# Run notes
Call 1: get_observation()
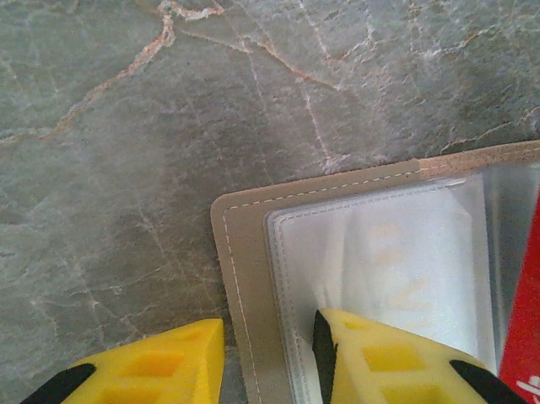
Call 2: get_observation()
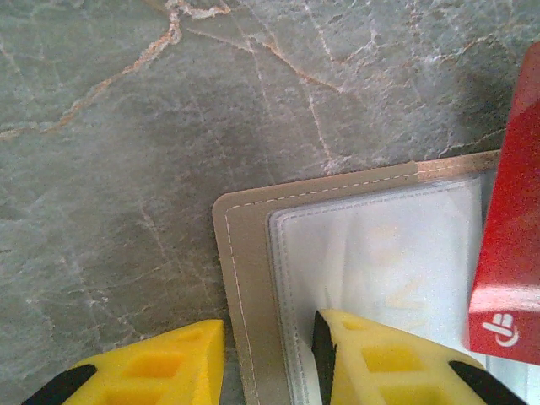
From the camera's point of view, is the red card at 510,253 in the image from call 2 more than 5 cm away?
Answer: Yes.
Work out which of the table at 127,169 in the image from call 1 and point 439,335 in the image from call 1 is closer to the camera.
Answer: The table at 127,169 in the image from call 1.
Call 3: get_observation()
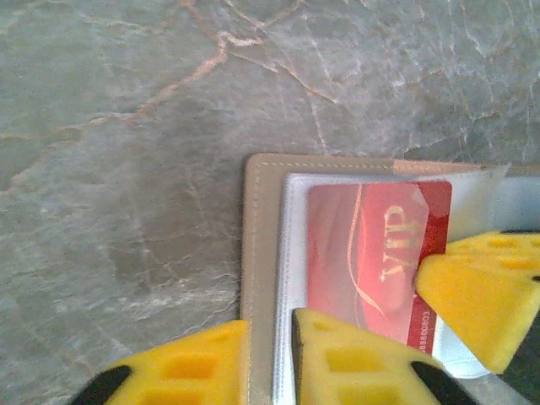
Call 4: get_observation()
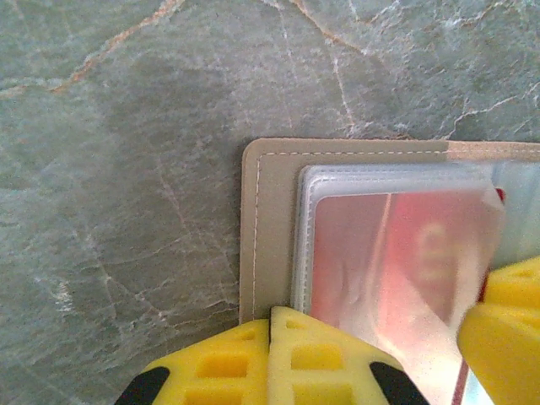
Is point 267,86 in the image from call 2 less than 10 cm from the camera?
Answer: Yes.
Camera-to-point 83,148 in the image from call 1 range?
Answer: 7.9 cm.
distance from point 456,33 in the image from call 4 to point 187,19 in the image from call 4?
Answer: 7.2 cm.
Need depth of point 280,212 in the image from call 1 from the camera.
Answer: 9.0 cm.
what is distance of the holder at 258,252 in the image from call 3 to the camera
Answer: 12.6 cm.
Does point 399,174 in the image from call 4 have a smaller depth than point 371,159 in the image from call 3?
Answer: Yes.
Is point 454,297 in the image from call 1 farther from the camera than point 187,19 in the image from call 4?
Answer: Yes.
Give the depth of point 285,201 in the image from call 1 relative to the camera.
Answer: 9.1 cm.
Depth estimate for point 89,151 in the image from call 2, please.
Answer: 7.9 cm.
